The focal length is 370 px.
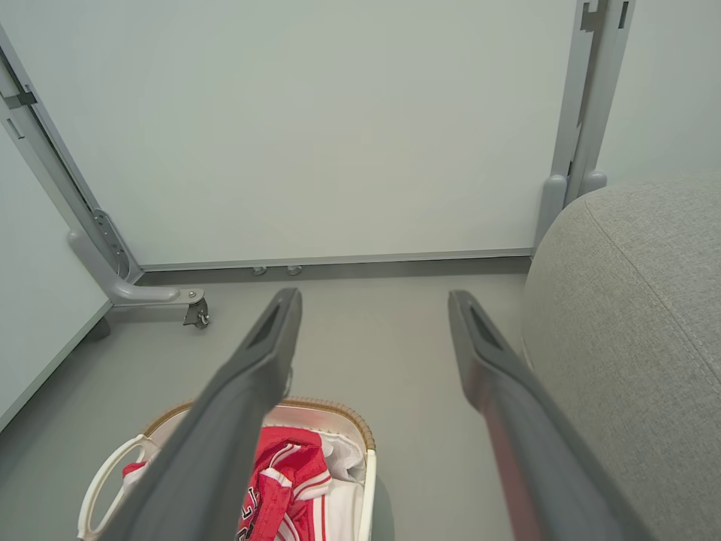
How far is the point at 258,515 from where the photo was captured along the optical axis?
35.5cm

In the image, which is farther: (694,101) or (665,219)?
(694,101)

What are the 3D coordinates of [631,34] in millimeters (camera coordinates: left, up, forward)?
(-410, 357, 538)

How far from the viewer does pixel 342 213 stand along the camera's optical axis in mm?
767

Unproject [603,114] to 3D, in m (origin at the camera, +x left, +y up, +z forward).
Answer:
(-0.408, 0.262, 0.608)

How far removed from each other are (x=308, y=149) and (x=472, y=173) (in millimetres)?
310

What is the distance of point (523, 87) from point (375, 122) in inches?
9.81

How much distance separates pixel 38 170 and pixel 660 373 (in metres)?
0.927

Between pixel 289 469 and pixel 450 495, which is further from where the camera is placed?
pixel 450 495

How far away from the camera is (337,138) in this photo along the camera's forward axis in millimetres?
676

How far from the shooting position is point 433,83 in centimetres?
60.5

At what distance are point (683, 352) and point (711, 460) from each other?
2.76 inches

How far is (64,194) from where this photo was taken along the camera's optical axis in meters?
0.741

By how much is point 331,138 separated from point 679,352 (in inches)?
23.20

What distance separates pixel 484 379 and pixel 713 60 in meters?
0.773

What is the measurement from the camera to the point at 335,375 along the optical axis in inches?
26.14

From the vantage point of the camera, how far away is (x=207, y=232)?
2.728 feet

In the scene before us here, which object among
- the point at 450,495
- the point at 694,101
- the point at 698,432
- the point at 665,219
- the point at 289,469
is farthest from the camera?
the point at 694,101

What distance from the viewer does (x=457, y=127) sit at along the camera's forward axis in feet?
2.110

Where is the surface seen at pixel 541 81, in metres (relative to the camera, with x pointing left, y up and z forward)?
(-0.292, 0.305, 0.587)

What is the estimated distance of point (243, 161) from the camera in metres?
0.722

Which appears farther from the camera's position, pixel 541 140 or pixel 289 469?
pixel 541 140

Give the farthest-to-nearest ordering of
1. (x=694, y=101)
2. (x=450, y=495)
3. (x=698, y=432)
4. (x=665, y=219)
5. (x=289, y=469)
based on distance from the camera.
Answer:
(x=694, y=101) > (x=450, y=495) > (x=289, y=469) > (x=665, y=219) > (x=698, y=432)
